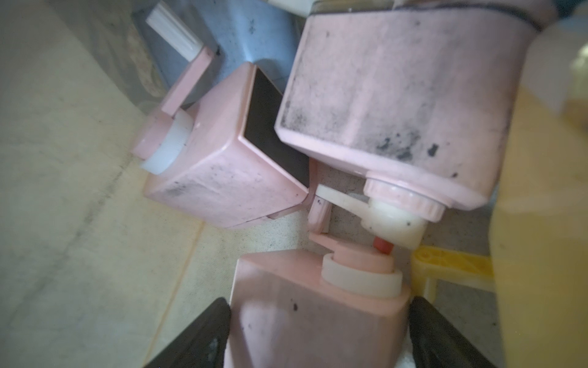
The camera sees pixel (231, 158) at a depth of 8.1 centimeters.
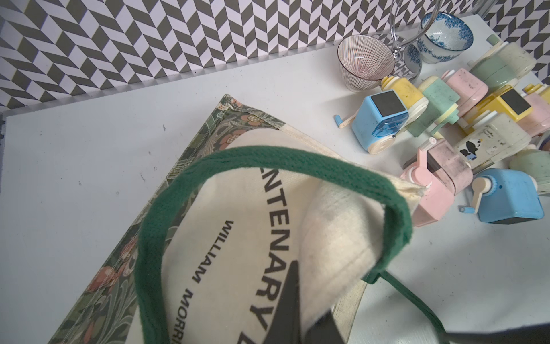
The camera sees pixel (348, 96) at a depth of 45.1 centimeters.
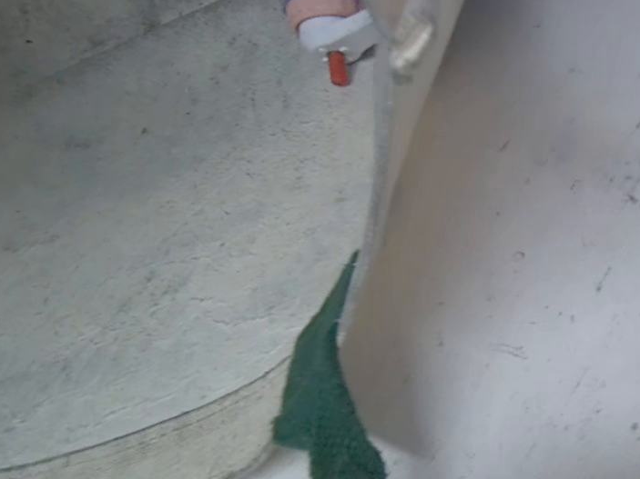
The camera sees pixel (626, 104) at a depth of 19.8 centimeters.
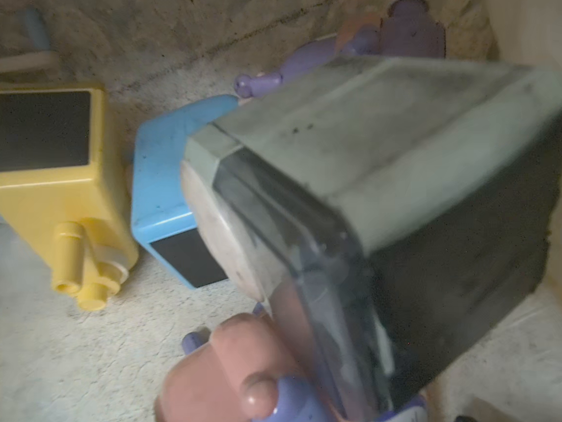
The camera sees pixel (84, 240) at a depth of 14.0 centimeters.
